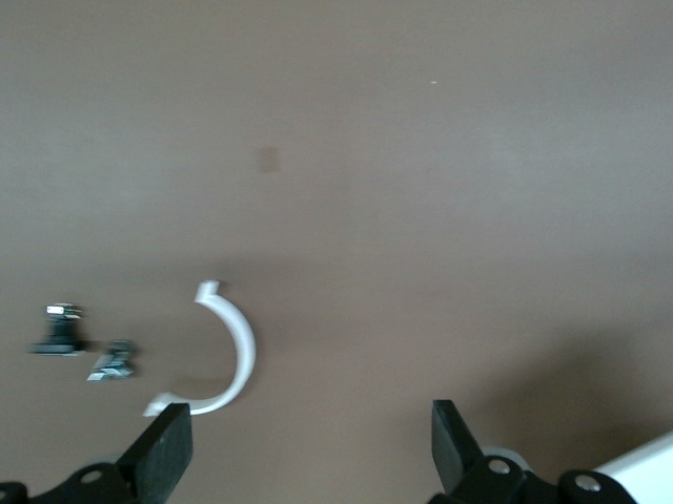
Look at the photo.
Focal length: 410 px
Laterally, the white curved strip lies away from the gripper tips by 14.4 cm to the left.
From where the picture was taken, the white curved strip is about 50.5 cm away.
